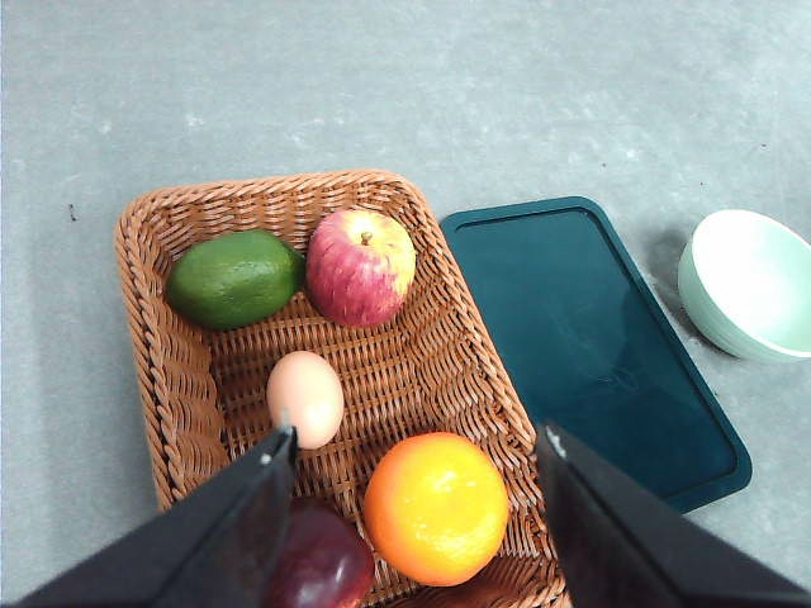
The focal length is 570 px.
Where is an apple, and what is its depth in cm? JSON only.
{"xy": [360, 266], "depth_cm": 34.6}
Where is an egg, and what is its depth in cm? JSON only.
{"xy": [307, 398], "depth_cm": 32.7}
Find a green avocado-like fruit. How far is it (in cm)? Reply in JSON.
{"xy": [236, 276], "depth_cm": 34.3}
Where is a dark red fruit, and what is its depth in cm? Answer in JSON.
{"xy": [319, 571], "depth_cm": 26.6}
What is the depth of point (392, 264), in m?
0.35
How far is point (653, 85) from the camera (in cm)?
66.7
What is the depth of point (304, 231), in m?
0.41
